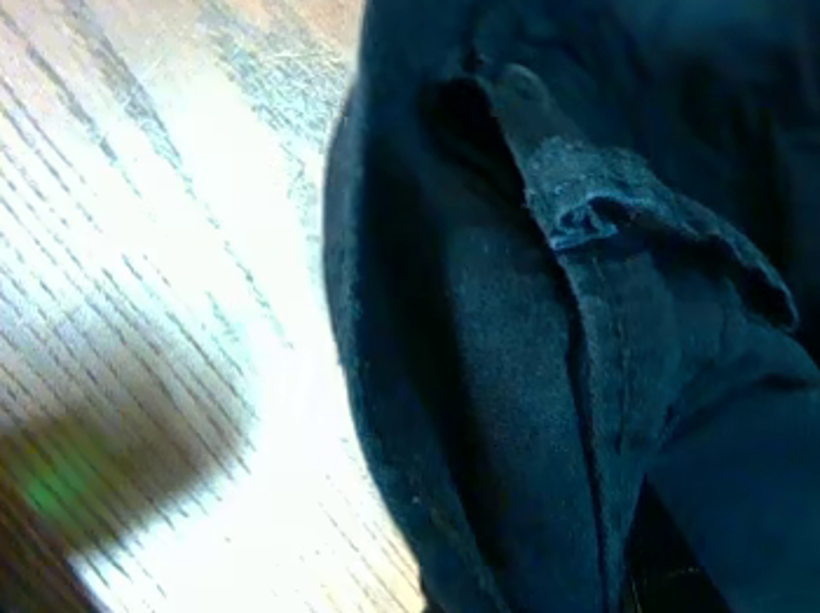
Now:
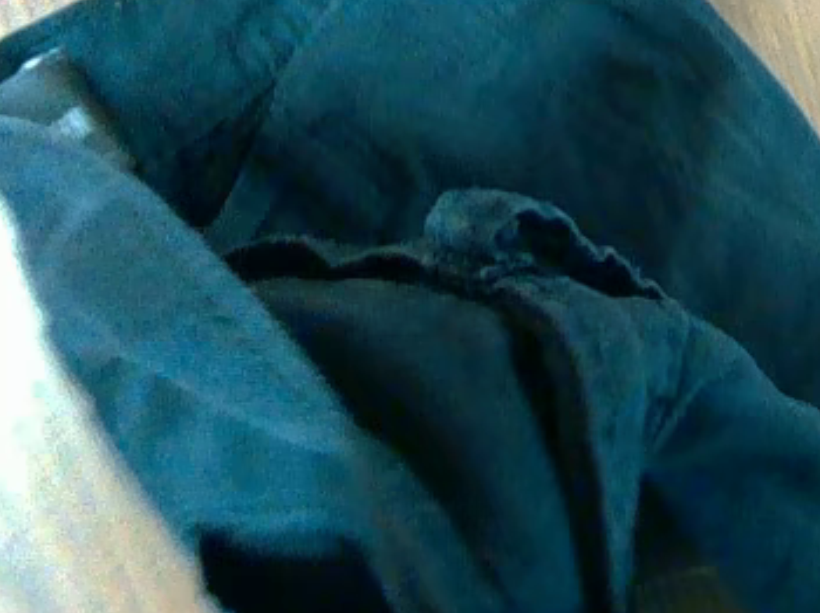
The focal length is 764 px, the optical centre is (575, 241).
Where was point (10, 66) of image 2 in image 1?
out of view
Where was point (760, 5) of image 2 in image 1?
out of view
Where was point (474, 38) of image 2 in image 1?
out of view
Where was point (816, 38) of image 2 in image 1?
out of view
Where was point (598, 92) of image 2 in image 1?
out of view
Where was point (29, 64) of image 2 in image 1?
out of view
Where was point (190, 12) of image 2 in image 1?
out of view
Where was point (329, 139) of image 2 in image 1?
out of view
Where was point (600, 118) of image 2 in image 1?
out of view
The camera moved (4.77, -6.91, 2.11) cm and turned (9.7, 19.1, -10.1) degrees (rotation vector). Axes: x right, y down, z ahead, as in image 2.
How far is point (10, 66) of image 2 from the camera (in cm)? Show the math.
Match in image 1: out of view, so can't triangulate
Depth ≈ 19.2 cm
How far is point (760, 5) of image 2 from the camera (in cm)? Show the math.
Match in image 1: out of view, so can't triangulate
Depth ≈ 29.7 cm
